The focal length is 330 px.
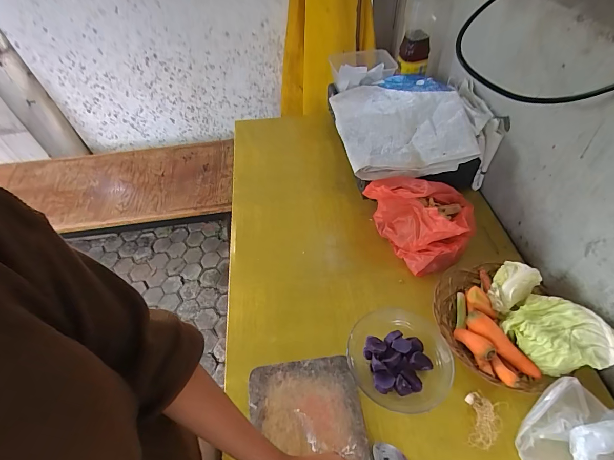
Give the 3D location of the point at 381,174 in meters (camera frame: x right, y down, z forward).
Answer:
(0.157, -0.116, 0.701)

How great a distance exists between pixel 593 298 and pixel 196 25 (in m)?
1.317

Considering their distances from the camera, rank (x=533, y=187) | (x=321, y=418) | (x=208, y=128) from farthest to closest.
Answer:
(x=208, y=128), (x=533, y=187), (x=321, y=418)

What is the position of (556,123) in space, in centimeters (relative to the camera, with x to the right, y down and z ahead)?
(40.6, -17.3, 54.3)

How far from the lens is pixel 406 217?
25.72 inches

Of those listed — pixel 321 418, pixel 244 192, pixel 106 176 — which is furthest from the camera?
pixel 106 176

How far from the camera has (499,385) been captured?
0.496 meters

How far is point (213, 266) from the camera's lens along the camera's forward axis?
1.623 m

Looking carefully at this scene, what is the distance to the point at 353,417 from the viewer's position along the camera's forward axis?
1.630 feet

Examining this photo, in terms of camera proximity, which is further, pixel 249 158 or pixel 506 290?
pixel 249 158

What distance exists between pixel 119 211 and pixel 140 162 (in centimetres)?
24.5

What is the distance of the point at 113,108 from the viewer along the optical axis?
1.363 metres

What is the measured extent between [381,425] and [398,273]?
0.275 meters

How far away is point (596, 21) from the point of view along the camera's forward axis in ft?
1.540

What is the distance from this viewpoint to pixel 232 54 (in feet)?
4.038

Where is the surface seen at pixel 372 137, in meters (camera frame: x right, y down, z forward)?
(0.142, -0.199, 0.717)

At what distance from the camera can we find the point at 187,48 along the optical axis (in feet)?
3.966

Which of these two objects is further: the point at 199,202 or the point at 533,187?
the point at 199,202

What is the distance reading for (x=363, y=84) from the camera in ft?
2.937

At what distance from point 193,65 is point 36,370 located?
4.263 feet

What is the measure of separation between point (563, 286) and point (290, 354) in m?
0.500

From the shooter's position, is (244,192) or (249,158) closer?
(244,192)

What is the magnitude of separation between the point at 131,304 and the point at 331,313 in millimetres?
370
